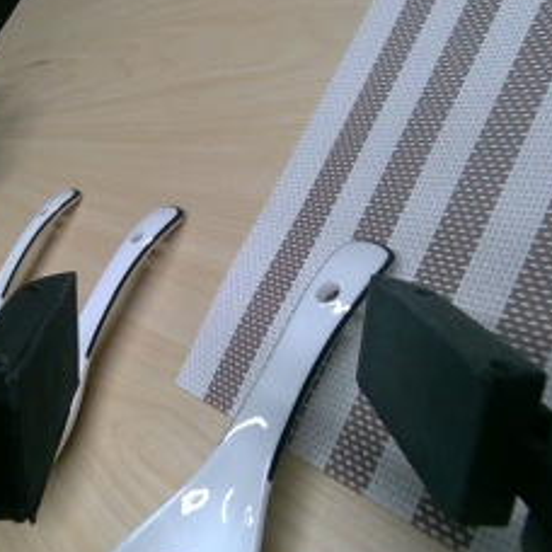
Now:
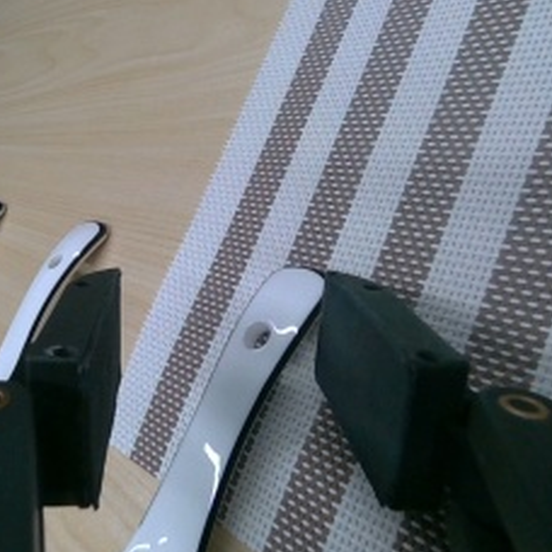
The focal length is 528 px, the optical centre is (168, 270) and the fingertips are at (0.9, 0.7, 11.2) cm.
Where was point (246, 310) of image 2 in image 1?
[315, 277]
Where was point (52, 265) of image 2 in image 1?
[133, 240]
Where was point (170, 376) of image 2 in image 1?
[244, 331]
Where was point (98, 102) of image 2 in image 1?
[174, 106]
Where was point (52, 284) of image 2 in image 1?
[131, 260]
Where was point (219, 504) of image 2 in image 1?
[286, 436]
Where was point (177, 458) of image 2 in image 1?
[250, 399]
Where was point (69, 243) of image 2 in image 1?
[147, 224]
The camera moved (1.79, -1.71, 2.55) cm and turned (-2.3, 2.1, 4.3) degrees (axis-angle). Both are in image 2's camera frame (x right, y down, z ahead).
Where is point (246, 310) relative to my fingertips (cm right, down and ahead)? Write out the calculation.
Match in image 1: (315, 277)
Lens distortion: small
With the camera's turn undone = (315, 277) rotated by (2.3, -2.1, -4.3) degrees = (294, 246)
Shift in y = 246 − 310 = -64 px
Pixels from centre = 246 − 270 = -24 px
Depth = (focal length × move down − pixels from centre × move ahead) ÷ shift = (528 × (-1.71) − (-24) × 2.55) ÷ (-64) = (-902.88 − (-61.2)) ÷ (-64) = -841.68 ÷ (-64) = 13.2 cm
Right of the camera = (x − centre x) × depth ÷ focal length = (246 − 168) × 13.2 ÷ 528 = 1.9 cm
Down from the camera = (y − centre y) × depth ÷ focal length = (310 − 270) × 13.2 ÷ 528 = 1.0 cm
Offset = (right, down, depth) − fingertips = (1.9, 1.0, 13.2) − (0.9, 0.7, 11.2) = (1.0, 0.3, 2.0) cm
Between the fingers? no
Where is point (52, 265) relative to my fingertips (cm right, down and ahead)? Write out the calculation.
Match in image 1: (133, 240)
Lens distortion: small
With the camera's turn undone = (133, 240) rotated by (2.3, -2.1, -4.3) degrees = (110, 222)
Shift in x = 110 − 52 = 58 px
Pixels from centre = 110 − 168 = -58 px
Depth = (focal length × move right − pixels from centre × move ahead) ÷ shift = (528 × 1.79 − (-58) × 2.55) ÷ 58 = (945.12 − (-147.9)) ÷ 58 = 1093.02 ÷ 58 = 18.8 cm
Right of the camera = (x − centre x) × depth ÷ focal length = (52 − 168) × 18.8 ÷ 528 = -4.1 cm
Down from the camera = (y − centre y) × depth ÷ focal length = (265 − 270) × 18.8 ÷ 528 = -0.2 cm
Offset = (right, down, depth) − fingertips = (-4.1, -0.2, 18.8) − (0.9, 0.7, 11.2) = (-5.0, -0.9, 7.6) cm
Between the fingers? no
